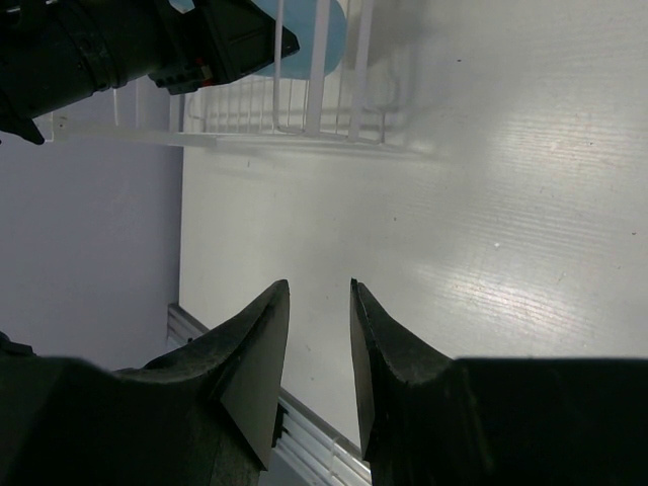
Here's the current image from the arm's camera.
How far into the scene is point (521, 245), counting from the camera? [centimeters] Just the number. 32.5
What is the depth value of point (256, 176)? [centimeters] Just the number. 58.6
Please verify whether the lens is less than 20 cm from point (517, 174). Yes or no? No
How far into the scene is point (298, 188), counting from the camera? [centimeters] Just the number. 52.0
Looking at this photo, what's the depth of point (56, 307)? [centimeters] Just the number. 69.5
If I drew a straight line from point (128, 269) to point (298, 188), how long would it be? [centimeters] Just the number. 44.5
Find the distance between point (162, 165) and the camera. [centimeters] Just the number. 76.1
